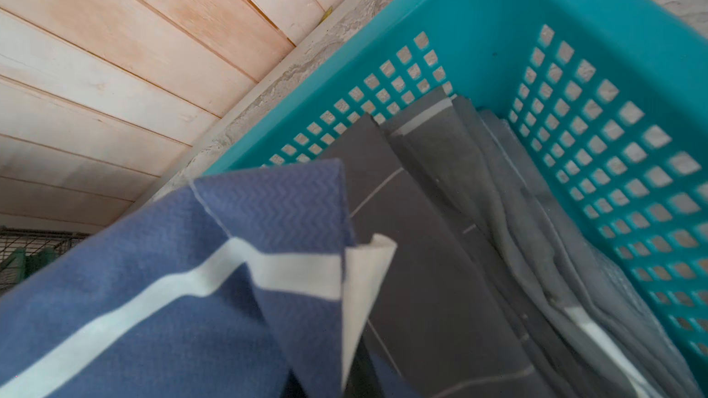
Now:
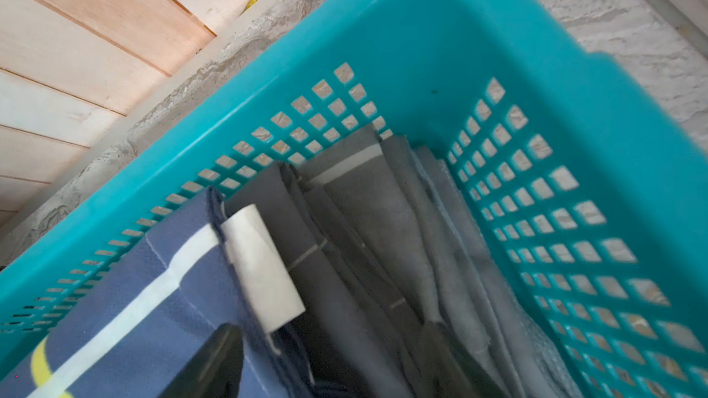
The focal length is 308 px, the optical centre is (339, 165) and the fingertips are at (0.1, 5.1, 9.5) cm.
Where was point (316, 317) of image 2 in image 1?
[398, 229]
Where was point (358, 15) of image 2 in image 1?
out of view
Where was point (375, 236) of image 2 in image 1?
[447, 177]
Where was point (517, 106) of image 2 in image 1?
[564, 41]
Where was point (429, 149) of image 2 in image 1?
[492, 111]
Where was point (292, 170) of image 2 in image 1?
[376, 124]
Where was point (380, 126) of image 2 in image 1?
[448, 91]
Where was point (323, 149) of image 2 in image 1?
[400, 110]
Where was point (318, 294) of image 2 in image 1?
[399, 211]
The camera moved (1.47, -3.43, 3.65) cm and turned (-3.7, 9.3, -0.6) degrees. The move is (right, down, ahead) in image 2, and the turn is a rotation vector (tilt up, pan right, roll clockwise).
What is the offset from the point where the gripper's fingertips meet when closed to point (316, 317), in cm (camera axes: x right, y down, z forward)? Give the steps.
Same point in image 1: (398, 229)
Lens distortion: small
With the camera's turn undone = (398, 229) rotated by (3.7, -9.3, 0.6) degrees = (346, 208)
Parallax in y = 208 - 317 = -109 px
Pixels from centre = 208 - 165 = 43 px
Depth = (focal length × move down - pixels from centre × move ahead) / parallax = (308 × (-3.43) - 43 × 3.65) / (-109) = (-1056.44 - 156.95) / (-109) = -1213.39 / (-109) = 11.1 cm
Right of the camera ≈ -0.8 cm
Down from the camera ≈ 5.2 cm
Offset = (right, down, depth) - fingertips = (-0.8, 5.2, 11.1) - (0.1, 5.1, 9.5) = (-0.9, 0.1, 1.6) cm
If I closed now, would that point be between the fingertips? maybe
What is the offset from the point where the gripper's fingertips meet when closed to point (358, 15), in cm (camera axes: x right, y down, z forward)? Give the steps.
Same point in image 1: out of view, so can't triangulate
Estimated depth ≈ 10.0 cm
Right of the camera ≈ 0.6 cm
Down from the camera ≈ -4.5 cm
Offset = (right, down, depth) - fingertips = (0.6, -4.5, 10.0) - (0.1, 5.1, 9.5) = (0.5, -9.6, 0.5) cm
If I closed now, would that point be between the fingertips? no
